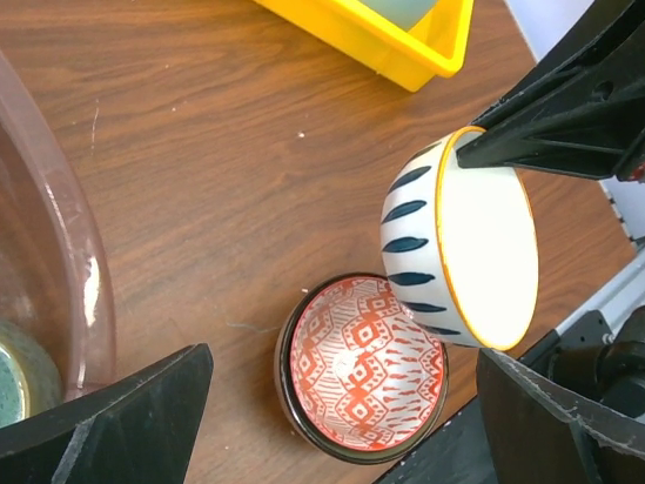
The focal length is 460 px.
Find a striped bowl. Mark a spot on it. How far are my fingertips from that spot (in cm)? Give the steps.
Where the fingertips would meet: at (341, 361), depth ≈ 14.8 cm
Striped bowl: at (465, 253), depth ≈ 24.6 cm
Forward = object depth - fingertip depth = 24.6 - 14.8 = 9.8 cm
Right of the fingertips ≈ 6.1 cm
Down from the fingertips ≈ -4.2 cm
Distance = √(forward² + right² + down²) = √(9.8² + 6.1² + (-4.2)²) = 12.3 cm
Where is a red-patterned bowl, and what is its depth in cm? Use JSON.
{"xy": [362, 367], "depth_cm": 36.2}
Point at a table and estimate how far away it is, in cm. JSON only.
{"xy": [217, 176], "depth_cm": 36.2}
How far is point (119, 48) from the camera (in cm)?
34.8
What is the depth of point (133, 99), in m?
0.345
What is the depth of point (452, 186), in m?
0.251
